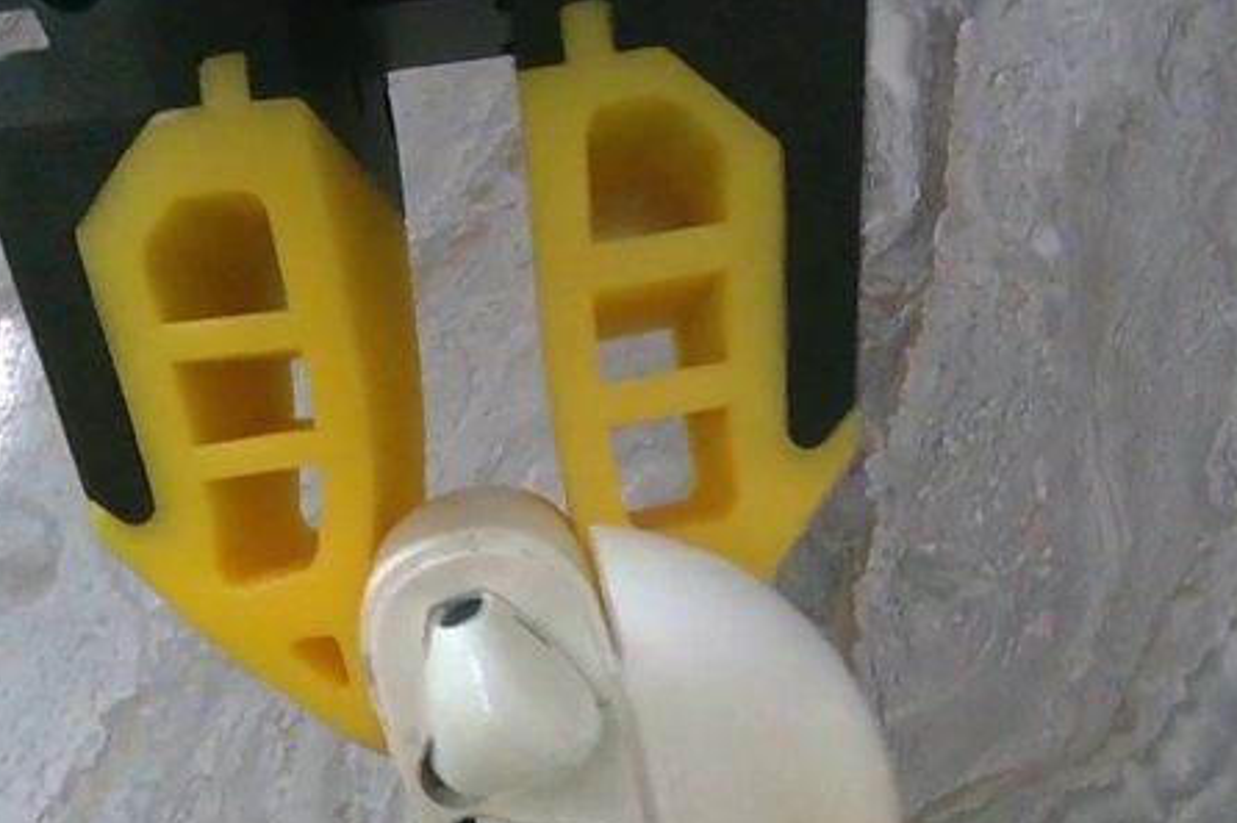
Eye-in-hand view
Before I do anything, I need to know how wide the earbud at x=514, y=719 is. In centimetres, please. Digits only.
1.3
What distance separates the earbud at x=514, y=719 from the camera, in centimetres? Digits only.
8.2
